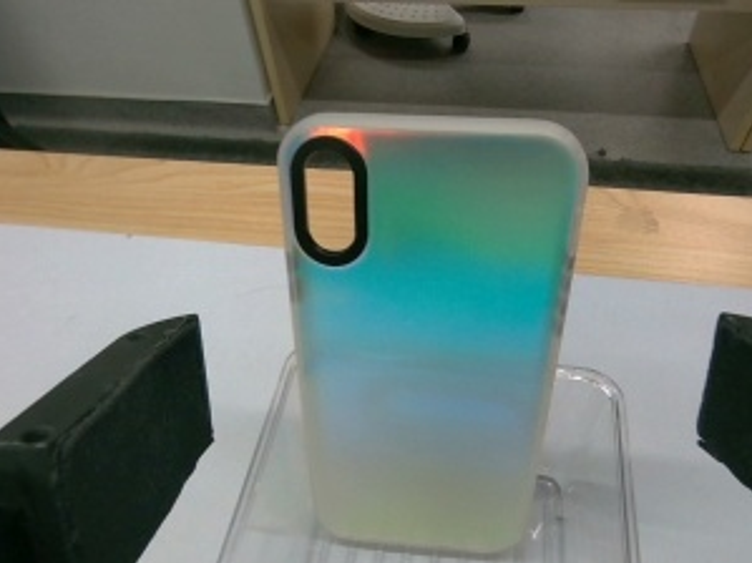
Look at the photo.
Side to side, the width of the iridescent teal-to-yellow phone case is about 7.2 cm.
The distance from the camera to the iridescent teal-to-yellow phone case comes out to 14.5 cm.
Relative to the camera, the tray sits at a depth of 19.2 cm.
